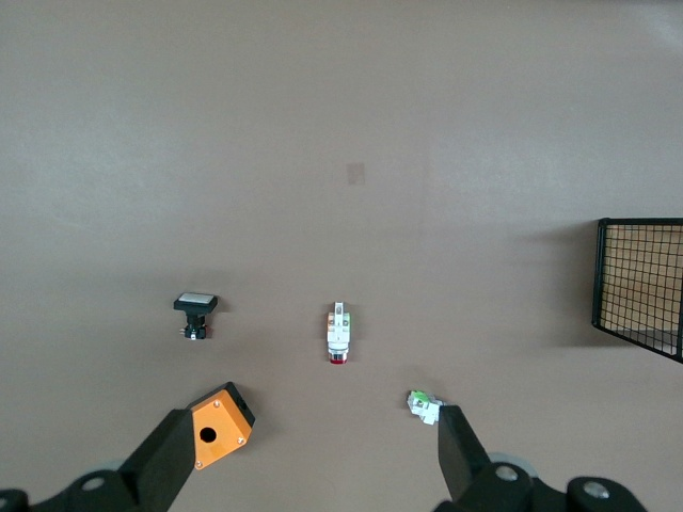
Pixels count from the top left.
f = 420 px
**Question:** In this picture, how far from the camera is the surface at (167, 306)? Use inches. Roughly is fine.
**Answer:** 23 inches

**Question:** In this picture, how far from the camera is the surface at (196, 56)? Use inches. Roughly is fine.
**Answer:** 22 inches

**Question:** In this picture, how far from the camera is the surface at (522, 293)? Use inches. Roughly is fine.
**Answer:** 23 inches

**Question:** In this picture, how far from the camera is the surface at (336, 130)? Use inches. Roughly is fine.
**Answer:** 22 inches

